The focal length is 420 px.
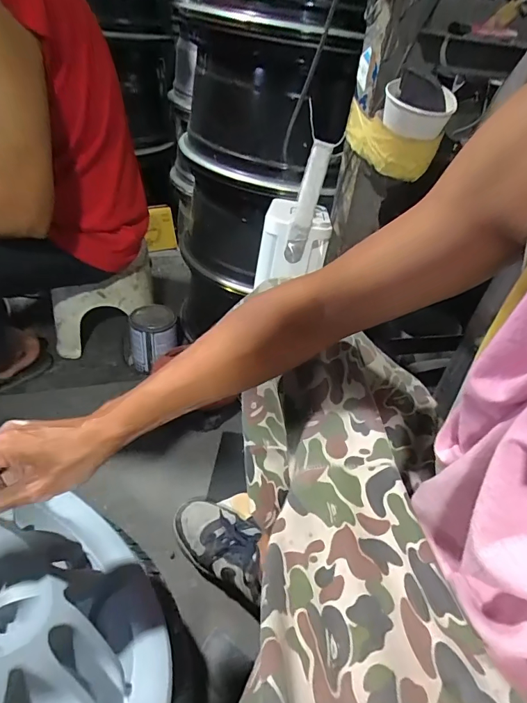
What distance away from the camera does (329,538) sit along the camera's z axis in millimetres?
349

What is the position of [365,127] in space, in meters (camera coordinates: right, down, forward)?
(0.131, -0.288, 0.538)

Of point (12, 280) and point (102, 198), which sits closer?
point (12, 280)

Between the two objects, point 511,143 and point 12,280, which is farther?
point 12,280

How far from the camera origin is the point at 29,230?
61.0 cm

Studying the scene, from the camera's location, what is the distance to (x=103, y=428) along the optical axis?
1.274 feet

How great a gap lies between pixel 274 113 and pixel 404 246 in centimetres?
64.3

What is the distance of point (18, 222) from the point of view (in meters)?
0.593

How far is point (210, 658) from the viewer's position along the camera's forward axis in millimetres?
590

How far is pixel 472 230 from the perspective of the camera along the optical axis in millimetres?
265

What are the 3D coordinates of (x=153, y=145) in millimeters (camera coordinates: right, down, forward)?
(-376, -701, 1429)

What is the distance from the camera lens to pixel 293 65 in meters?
0.711

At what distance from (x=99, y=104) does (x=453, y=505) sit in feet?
2.349

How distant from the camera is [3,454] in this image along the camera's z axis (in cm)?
36.7

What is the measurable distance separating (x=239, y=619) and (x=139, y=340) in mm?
592

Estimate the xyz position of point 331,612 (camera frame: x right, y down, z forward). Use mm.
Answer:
(49, 190, 304)

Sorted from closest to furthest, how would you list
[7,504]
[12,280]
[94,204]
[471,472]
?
[471,472], [7,504], [12,280], [94,204]

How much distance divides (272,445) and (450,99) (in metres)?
0.460

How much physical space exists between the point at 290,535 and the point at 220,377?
154 mm

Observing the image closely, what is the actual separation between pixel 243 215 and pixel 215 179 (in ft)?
0.300

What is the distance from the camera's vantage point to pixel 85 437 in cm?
38.5

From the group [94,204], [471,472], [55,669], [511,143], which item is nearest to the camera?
[511,143]

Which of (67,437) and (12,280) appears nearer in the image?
(67,437)
